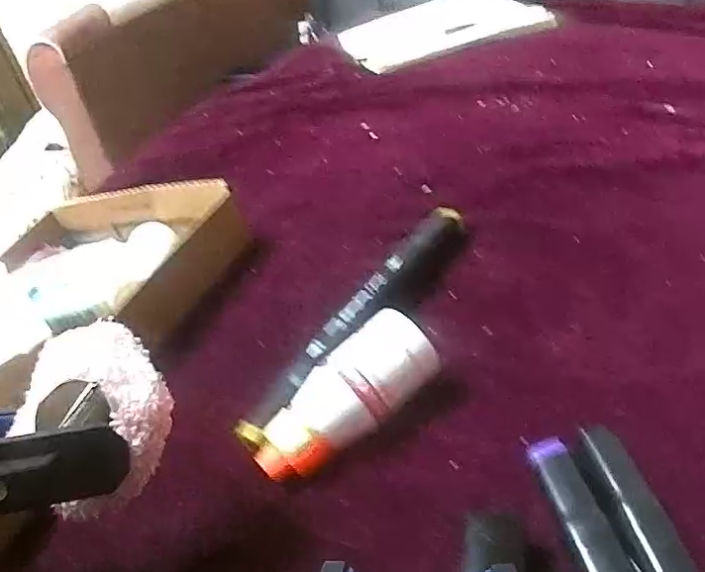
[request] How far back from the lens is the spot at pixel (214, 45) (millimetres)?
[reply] around 1568mm
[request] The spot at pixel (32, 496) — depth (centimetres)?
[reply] around 13.0cm
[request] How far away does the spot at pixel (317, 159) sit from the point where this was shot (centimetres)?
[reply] around 42.2cm
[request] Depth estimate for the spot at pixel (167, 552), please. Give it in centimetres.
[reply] around 19.5cm
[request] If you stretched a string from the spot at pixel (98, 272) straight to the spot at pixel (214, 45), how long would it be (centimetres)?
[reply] around 144.2cm
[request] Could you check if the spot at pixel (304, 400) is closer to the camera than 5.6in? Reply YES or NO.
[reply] NO
